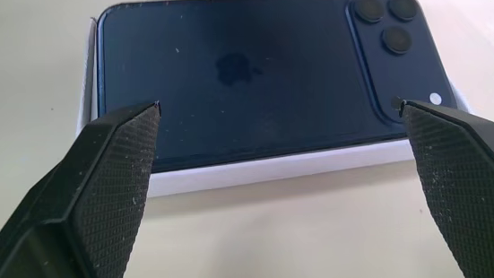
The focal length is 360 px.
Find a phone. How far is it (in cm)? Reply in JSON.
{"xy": [261, 77], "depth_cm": 15.2}
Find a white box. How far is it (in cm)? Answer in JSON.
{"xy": [305, 164], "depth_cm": 15.1}
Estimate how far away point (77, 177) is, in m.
0.061
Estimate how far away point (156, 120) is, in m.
0.098
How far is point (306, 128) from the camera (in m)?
0.144
